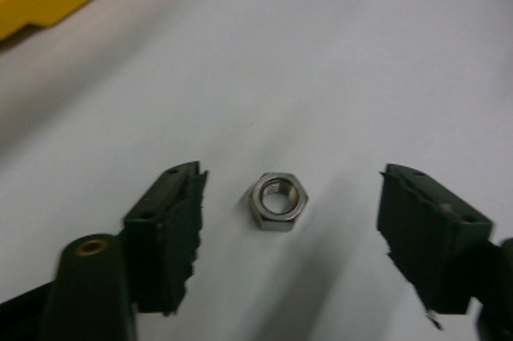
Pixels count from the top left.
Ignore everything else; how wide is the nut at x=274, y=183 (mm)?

About 21 millimetres.

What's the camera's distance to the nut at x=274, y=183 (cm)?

About 12.6 centimetres.

